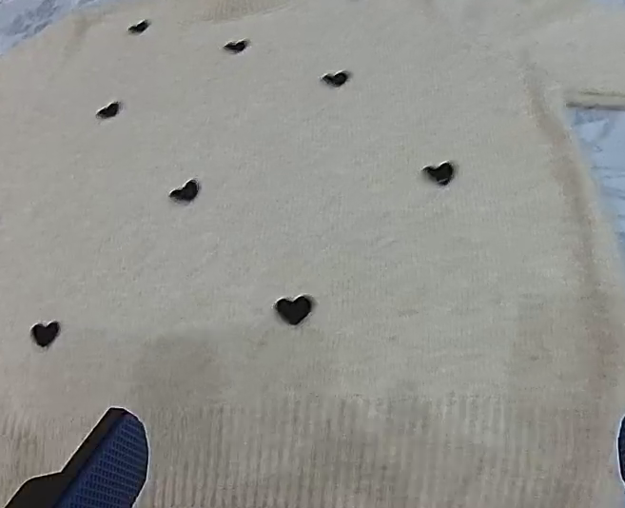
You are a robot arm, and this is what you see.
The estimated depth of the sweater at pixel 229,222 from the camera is 36 cm.
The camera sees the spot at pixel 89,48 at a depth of 54 cm.
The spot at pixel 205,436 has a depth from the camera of 28 cm.
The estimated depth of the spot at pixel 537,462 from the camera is 25 cm.
